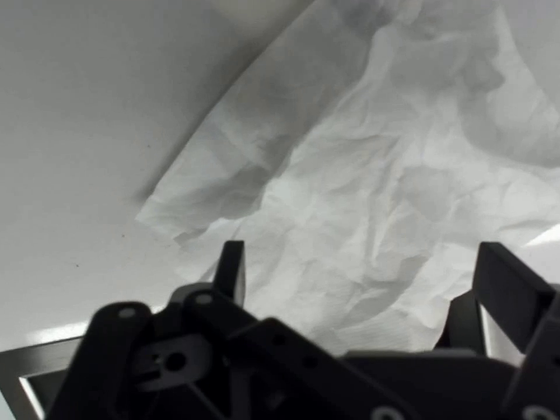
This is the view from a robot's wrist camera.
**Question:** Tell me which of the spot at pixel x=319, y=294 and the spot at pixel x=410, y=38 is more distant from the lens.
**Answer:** The spot at pixel x=319, y=294.

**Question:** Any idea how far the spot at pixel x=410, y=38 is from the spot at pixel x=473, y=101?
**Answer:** 0.038 metres.

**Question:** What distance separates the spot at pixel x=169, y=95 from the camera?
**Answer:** 0.194 metres.

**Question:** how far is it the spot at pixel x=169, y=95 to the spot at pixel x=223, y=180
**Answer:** 0.045 metres.

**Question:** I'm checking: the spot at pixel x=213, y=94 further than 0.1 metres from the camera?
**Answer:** Yes.

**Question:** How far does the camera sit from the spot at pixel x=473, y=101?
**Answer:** 0.184 metres.

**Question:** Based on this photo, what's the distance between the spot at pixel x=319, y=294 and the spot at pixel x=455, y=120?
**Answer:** 0.102 metres.

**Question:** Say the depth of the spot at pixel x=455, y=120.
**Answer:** 0.186 metres.

